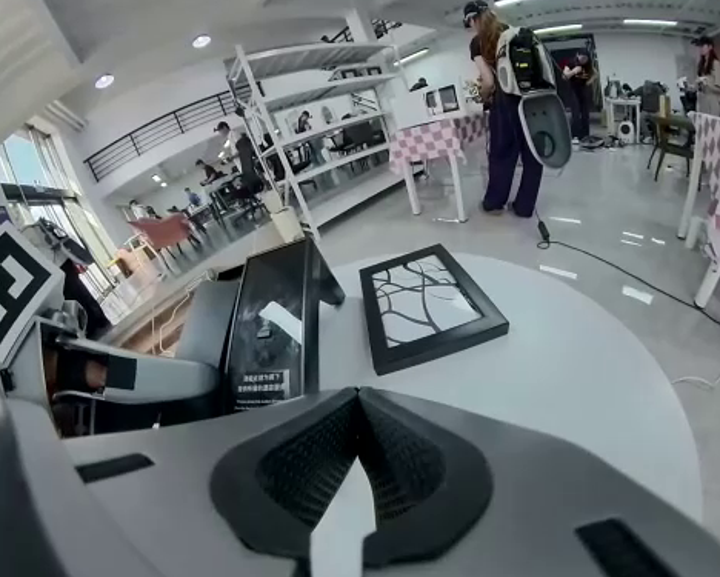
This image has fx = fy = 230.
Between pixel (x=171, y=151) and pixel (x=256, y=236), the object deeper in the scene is pixel (x=171, y=151).
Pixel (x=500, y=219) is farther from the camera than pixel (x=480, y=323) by 1374 mm.
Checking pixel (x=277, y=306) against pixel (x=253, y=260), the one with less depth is pixel (x=277, y=306).
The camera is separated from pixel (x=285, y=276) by 186 mm.
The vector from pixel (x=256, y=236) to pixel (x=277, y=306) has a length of 2611 mm.
